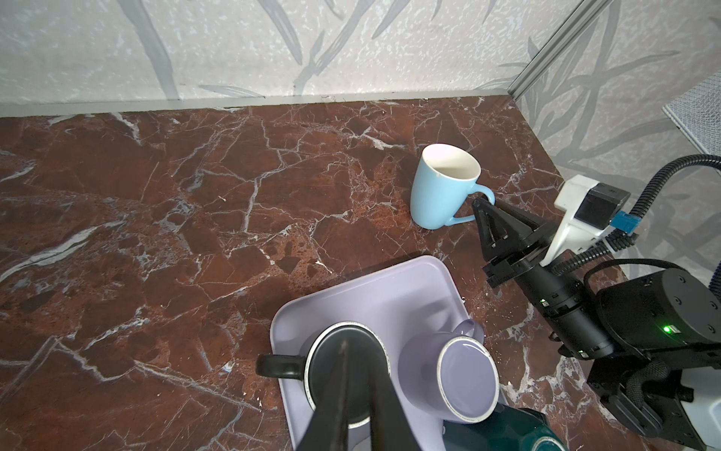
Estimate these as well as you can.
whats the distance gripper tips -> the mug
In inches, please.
approximately 11.3 in
